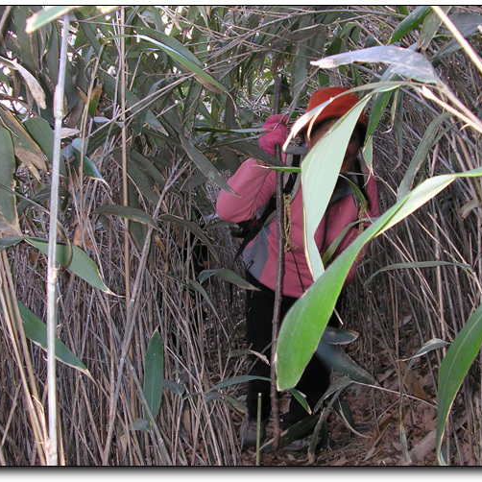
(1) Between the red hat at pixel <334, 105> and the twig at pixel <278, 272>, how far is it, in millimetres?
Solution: 753 millimetres
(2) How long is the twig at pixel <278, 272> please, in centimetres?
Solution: 157.9 centimetres
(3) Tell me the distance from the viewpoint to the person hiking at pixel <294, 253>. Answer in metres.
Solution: 3.348 metres
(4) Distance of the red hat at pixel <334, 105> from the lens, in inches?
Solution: 115.5 inches
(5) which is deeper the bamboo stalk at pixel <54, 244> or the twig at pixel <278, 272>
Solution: the twig
